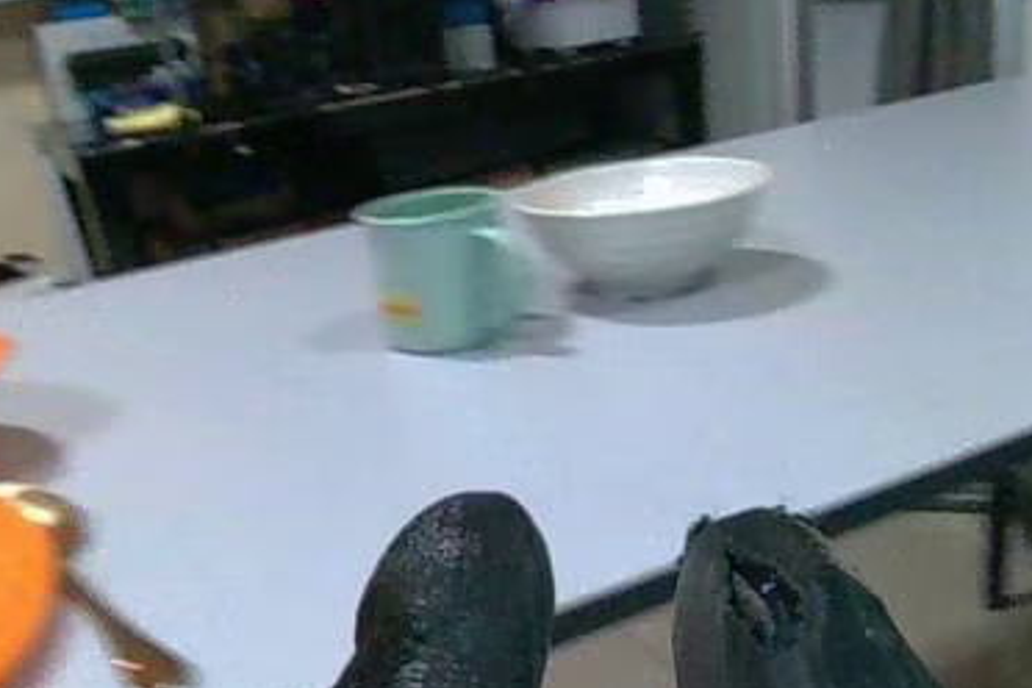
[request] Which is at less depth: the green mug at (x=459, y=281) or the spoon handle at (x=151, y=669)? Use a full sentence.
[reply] Comparing the green mug at (x=459, y=281) and the spoon handle at (x=151, y=669), the smaller distance from the camera belongs to the spoon handle.
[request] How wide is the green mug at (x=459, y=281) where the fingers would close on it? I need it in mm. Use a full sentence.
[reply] The physical width of the green mug at (x=459, y=281) comes out to 81 millimetres.
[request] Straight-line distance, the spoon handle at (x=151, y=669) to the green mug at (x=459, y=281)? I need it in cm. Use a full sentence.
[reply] The Euclidean distance from the spoon handle at (x=151, y=669) to the green mug at (x=459, y=281) measures 30.8 centimetres.
